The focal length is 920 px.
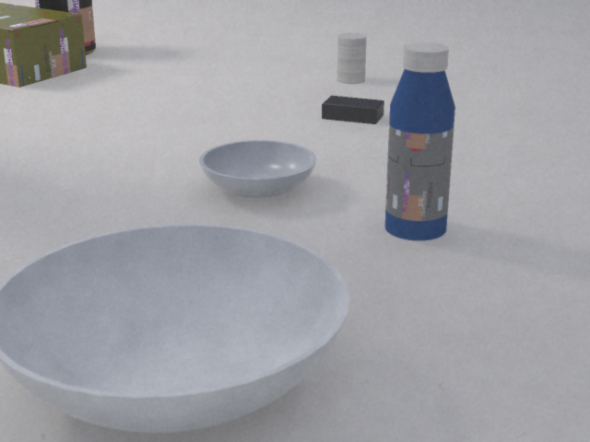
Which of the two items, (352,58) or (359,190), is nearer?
(359,190)

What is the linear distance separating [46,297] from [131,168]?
0.934 feet

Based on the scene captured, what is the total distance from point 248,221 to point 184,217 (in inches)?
1.83

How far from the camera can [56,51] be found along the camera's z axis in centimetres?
102.3

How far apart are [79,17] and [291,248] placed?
631 millimetres

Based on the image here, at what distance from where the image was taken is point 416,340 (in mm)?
509

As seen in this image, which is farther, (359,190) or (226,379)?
(359,190)

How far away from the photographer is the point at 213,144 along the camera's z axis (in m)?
0.819

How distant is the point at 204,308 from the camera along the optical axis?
1.710 feet

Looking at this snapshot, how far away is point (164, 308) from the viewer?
521 mm

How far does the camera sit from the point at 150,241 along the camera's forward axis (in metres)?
0.531

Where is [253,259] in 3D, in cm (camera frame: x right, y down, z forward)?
(-2.4, 2.2, 52.5)

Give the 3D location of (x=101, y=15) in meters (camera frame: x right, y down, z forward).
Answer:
(-0.282, -0.301, 1.356)

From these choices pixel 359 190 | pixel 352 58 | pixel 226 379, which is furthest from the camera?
pixel 352 58

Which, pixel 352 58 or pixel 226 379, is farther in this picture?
pixel 352 58

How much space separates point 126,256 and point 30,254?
11.5cm

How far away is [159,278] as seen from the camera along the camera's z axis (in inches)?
20.80

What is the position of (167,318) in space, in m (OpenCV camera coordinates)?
(-0.071, 0.054, 0.518)

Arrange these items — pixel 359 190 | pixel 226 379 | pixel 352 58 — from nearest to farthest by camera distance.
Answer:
pixel 226 379, pixel 359 190, pixel 352 58

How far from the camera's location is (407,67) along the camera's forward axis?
0.596 metres

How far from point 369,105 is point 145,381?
0.475 metres

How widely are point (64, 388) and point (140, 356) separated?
0.107 meters

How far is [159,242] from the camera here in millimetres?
532
